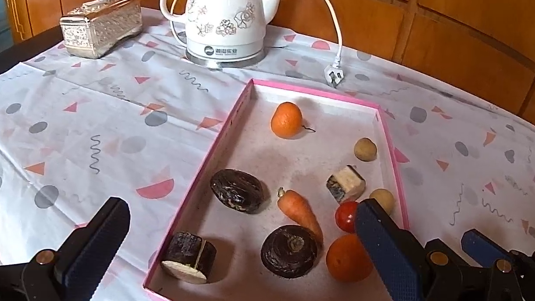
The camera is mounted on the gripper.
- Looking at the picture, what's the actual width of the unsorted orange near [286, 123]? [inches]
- 1.4 inches.
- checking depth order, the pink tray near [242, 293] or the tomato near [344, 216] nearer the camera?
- The pink tray.
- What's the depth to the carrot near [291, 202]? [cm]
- 22.3 centimetres.
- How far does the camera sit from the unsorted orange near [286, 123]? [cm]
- 30.1 centimetres.
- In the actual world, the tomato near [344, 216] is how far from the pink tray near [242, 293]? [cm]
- 10.5 centimetres.
